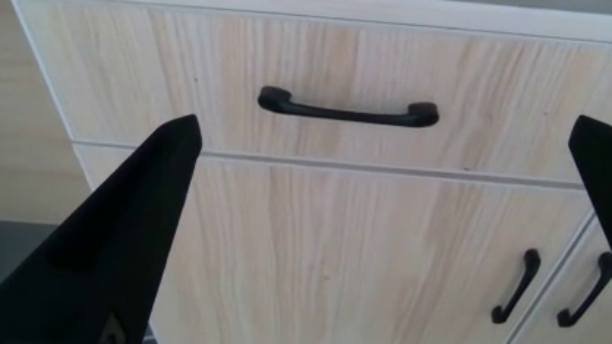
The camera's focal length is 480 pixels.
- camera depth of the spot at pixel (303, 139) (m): 0.37
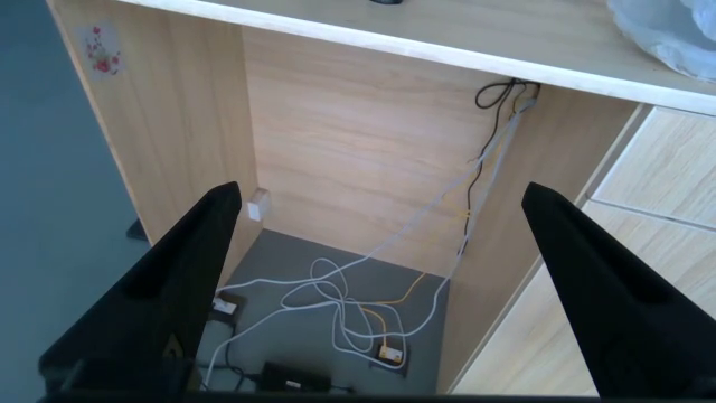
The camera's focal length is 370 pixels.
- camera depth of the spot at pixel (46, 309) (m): 1.12
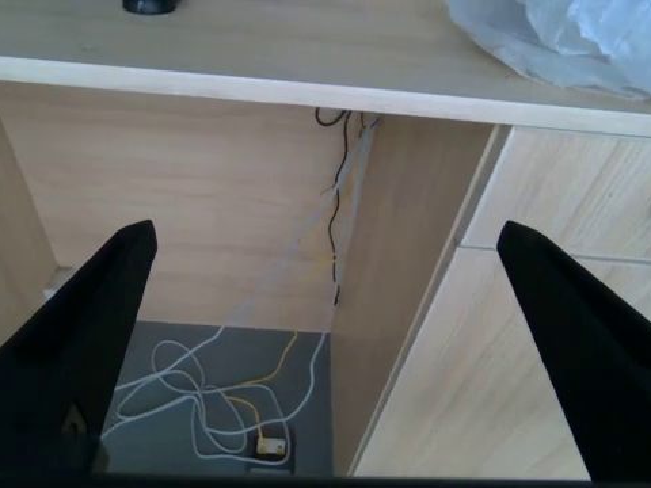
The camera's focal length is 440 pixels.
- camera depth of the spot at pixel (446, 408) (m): 0.65
